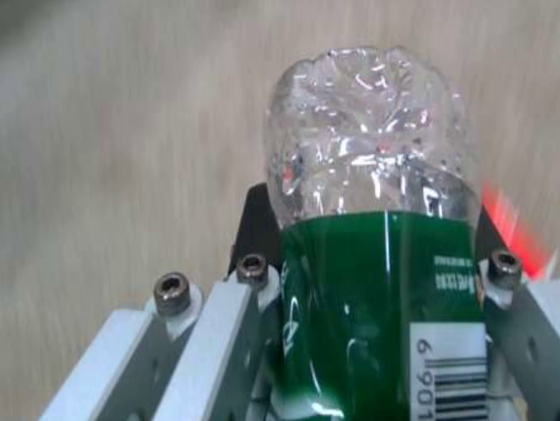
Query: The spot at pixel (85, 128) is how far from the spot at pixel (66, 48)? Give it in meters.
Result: 0.152 m
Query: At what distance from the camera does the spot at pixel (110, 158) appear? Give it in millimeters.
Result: 454 mm
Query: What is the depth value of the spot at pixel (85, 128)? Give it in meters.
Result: 0.487 m
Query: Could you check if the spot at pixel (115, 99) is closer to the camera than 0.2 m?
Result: no
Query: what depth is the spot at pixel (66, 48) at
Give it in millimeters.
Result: 578 mm
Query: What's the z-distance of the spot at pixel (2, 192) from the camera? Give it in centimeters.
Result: 46.1 cm
